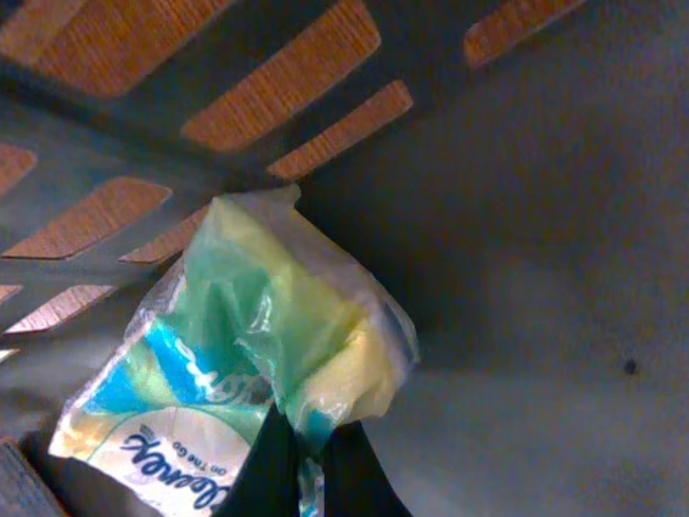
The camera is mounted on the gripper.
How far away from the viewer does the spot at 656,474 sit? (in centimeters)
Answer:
Depth: 10.5 centimeters.
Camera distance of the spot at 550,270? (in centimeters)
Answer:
Approximately 10.6 centimeters.
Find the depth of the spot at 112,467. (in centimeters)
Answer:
The depth is 10.1 centimeters.
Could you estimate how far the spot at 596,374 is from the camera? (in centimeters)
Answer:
It's about 10.6 centimeters away.
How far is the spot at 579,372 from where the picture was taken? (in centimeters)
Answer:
Depth: 10.7 centimeters.
